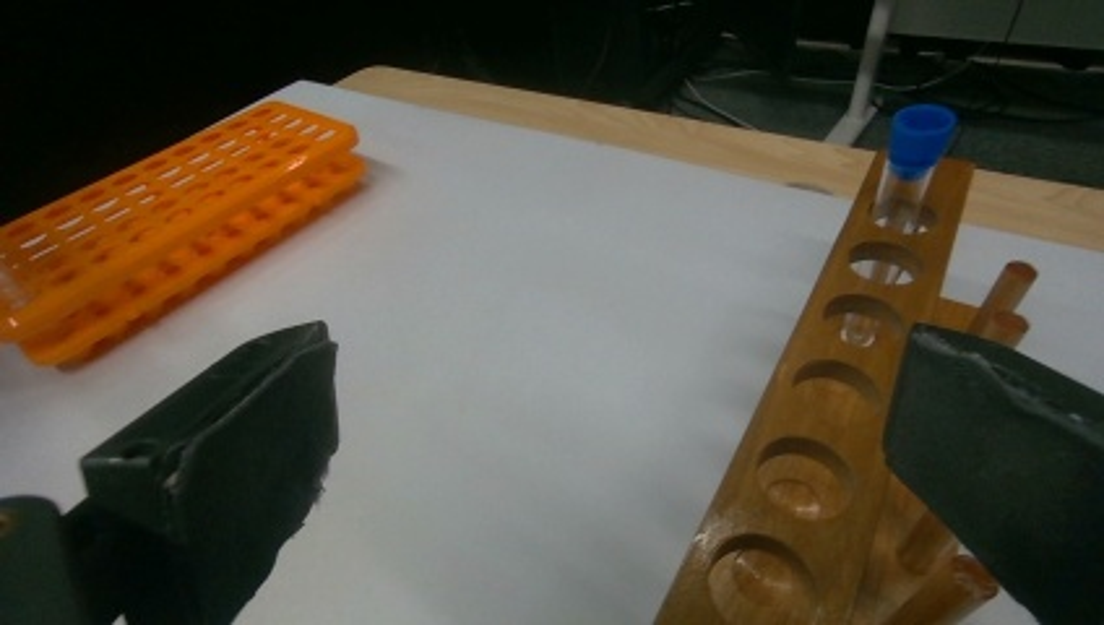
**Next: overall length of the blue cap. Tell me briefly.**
Roughly 2.3 cm.

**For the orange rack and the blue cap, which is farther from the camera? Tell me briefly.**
The orange rack.

